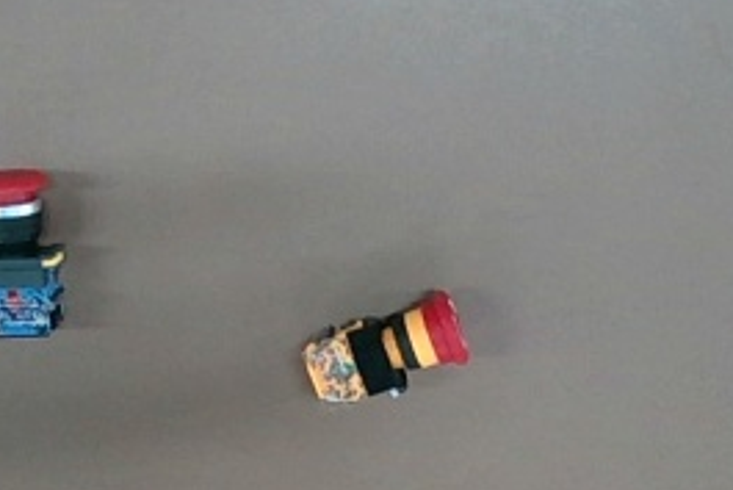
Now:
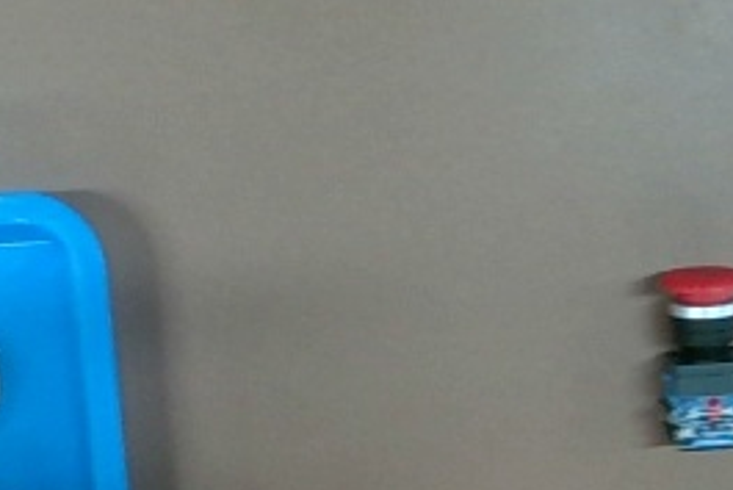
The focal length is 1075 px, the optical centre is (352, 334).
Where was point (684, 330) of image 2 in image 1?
out of view
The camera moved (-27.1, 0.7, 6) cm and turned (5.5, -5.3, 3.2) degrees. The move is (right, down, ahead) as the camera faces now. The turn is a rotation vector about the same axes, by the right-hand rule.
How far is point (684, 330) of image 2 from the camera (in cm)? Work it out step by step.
Same point in image 1: out of view, so can't triangulate
Depth by eye ≈ 46.9 cm
